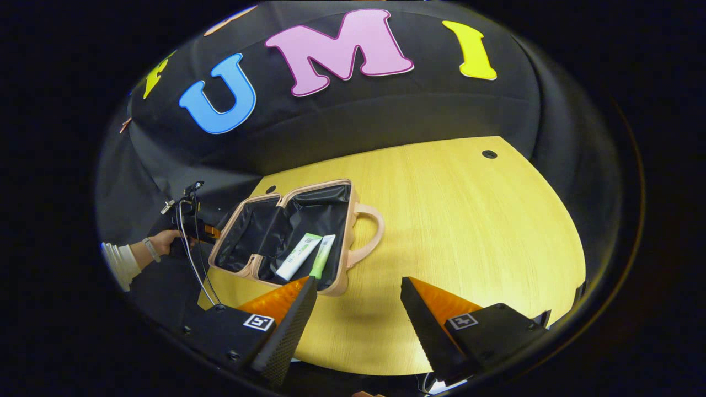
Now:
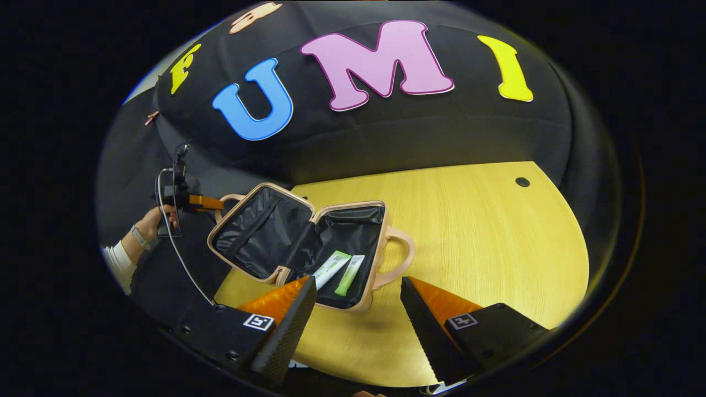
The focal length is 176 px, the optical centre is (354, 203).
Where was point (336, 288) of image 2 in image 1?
[310, 271]
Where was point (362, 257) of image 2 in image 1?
[332, 236]
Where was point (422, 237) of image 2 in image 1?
[391, 214]
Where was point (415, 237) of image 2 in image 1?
[384, 213]
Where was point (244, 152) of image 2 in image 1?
[210, 147]
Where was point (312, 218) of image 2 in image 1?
[280, 203]
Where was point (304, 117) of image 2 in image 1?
[266, 105]
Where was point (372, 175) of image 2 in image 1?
[337, 158]
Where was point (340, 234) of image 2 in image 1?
[309, 216]
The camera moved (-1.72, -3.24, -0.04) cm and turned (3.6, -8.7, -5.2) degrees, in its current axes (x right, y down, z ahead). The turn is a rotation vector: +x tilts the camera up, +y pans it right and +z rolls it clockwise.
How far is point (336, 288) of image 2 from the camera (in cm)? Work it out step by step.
Match in image 1: (310, 271)
Lens distortion: too large to triangulate
Estimated depth ≈ 35.0 cm
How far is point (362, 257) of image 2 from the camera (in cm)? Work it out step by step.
Match in image 1: (332, 236)
Lens distortion: too large to triangulate
Estimated depth ≈ 39.8 cm
